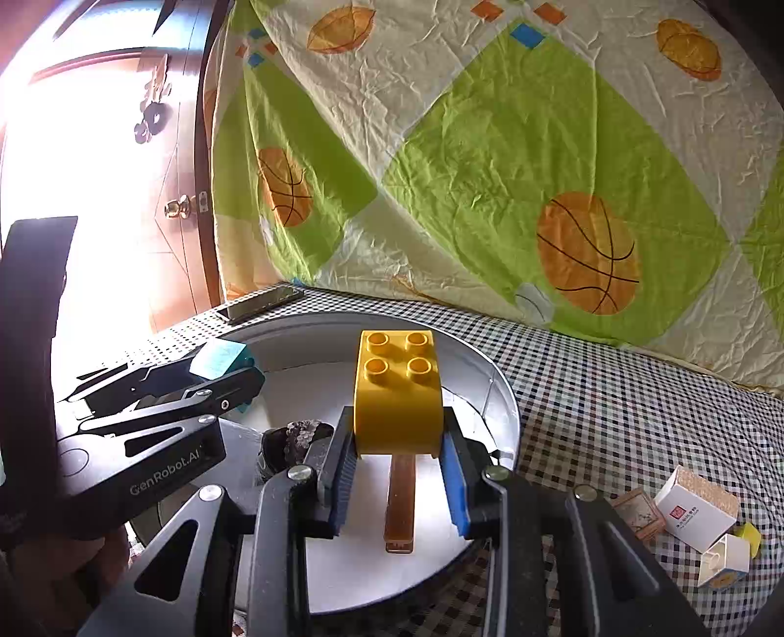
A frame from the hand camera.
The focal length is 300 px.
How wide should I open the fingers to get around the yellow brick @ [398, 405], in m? Just about 0.031m.
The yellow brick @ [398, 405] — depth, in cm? I'd say 10.4cm.
